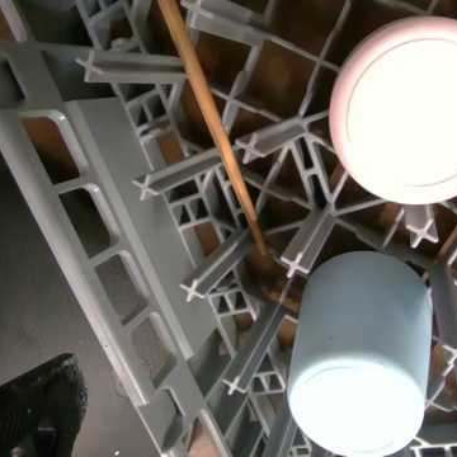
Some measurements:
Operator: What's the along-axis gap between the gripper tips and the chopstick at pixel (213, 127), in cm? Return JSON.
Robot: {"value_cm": 16.2}
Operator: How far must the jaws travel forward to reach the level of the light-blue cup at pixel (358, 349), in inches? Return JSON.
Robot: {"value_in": 2.4}
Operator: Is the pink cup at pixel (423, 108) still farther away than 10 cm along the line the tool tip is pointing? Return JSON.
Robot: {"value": false}
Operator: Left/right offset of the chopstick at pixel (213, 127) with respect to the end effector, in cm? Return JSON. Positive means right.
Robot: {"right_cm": -3.7}
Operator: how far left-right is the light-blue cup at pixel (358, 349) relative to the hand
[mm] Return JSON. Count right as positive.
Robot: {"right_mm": 33}
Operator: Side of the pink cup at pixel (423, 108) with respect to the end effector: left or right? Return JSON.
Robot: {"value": "right"}
